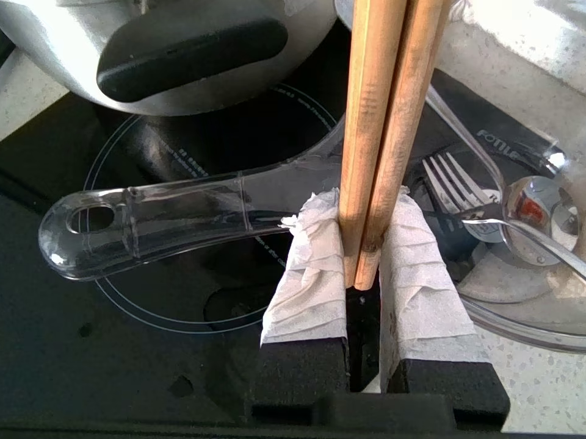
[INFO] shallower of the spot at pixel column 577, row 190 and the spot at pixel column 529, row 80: the spot at pixel column 577, row 190
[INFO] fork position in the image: column 455, row 182
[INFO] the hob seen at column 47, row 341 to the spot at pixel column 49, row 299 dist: 1.0 inches
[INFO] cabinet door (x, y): no cabinet door visible
